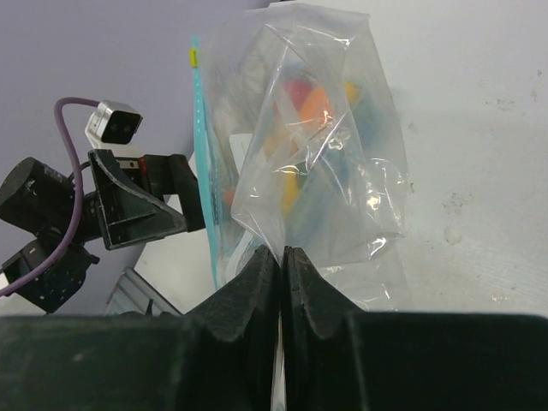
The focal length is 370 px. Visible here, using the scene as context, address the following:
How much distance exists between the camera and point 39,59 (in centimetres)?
64.0

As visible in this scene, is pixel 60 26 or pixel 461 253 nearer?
pixel 461 253

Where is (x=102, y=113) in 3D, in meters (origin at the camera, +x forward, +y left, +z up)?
(0.406, 0.185, 0.099)

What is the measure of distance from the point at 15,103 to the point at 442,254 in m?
0.71

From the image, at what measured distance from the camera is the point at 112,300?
2.774 feet

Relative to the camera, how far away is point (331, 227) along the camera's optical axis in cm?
18.5

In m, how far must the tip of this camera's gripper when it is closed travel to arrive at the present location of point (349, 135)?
0.07

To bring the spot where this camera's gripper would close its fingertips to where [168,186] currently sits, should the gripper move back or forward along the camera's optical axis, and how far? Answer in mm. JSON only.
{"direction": "forward", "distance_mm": 310}

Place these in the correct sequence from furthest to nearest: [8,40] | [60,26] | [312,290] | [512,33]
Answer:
[60,26]
[8,40]
[512,33]
[312,290]

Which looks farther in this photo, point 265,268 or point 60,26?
point 60,26

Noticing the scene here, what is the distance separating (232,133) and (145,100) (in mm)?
662

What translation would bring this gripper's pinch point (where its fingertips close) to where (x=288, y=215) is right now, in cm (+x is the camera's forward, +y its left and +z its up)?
(3.1, -0.5, 1.3)

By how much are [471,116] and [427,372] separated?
548 mm

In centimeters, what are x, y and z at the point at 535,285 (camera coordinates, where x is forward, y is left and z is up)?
(38.6, -28.2, -8.6)

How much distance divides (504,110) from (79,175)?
1.738ft

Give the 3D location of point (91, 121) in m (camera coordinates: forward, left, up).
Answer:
(0.411, 0.199, 0.092)

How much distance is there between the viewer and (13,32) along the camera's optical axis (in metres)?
0.61

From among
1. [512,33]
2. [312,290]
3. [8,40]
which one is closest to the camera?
[312,290]

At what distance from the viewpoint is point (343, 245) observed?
18.7cm

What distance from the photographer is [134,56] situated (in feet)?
2.44

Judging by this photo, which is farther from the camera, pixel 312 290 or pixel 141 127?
pixel 141 127

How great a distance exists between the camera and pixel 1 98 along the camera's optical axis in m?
0.62

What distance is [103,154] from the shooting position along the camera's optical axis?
1.232 feet

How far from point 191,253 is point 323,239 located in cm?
59.5

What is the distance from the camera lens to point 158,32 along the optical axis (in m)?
0.76

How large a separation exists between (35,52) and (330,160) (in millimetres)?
667

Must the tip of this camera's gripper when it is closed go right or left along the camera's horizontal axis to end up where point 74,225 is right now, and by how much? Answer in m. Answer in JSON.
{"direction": "left", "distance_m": 0.222}
